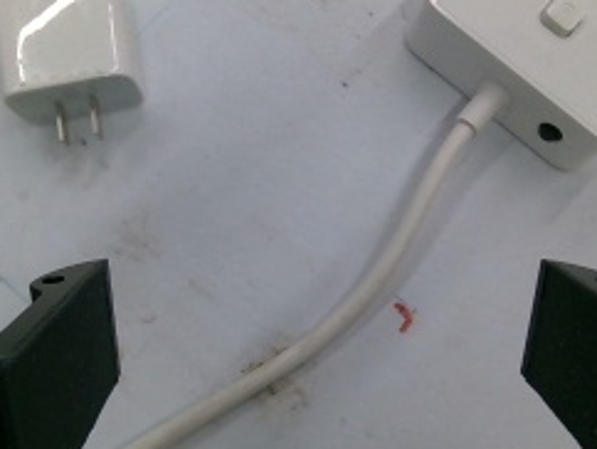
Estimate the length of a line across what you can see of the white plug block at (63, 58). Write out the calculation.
True span ≈ 4.7 cm
Endpoints: (3, 67), (137, 49)
Span in pixels = √((137 − 3)² + (67 − 49)²) = 135 px
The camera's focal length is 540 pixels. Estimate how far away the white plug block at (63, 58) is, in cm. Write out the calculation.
Distance = focal length × true span ÷ span in pixels = 540 × 4.7 ÷ 135 = 18.8 cm
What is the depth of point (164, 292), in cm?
20.2
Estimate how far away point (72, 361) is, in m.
0.09
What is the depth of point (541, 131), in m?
0.19
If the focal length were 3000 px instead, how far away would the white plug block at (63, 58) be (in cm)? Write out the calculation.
Distance = focal length × true span ÷ span in pixels = 3000 × 4.7 ÷ 135 = 104.4 cm
